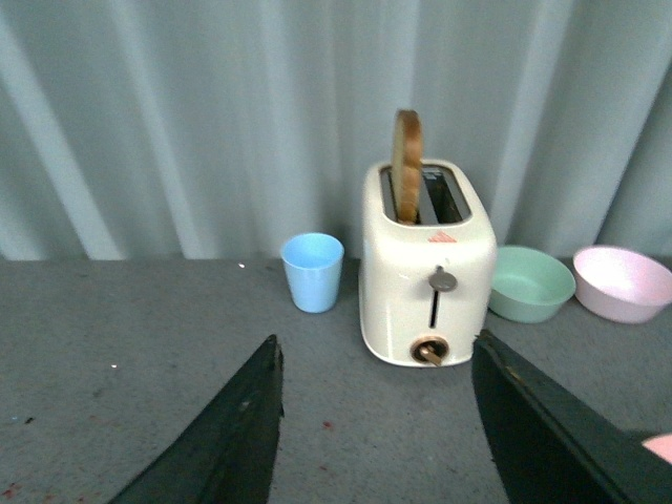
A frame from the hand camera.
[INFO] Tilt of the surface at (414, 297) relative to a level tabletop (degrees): 89
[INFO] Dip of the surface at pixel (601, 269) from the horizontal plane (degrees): 46
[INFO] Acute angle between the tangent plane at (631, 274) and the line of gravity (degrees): 43
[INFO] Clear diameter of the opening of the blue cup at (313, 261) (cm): 8
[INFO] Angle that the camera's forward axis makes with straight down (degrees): 56
